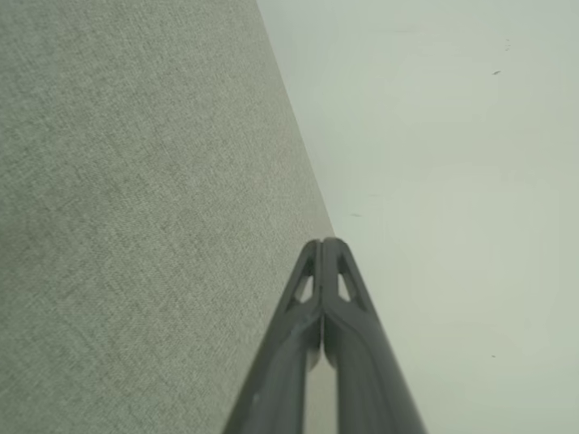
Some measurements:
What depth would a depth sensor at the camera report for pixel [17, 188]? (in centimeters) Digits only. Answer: 14.5
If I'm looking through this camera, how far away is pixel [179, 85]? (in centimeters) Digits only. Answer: 25.3
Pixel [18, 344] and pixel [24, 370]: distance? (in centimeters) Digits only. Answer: 0.9
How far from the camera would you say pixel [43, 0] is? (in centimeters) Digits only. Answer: 17.1
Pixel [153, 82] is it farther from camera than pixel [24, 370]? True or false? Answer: true
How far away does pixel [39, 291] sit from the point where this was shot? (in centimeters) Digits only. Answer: 14.5
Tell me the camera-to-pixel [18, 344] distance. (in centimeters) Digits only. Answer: 13.5
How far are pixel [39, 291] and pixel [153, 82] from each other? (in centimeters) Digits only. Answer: 13.2
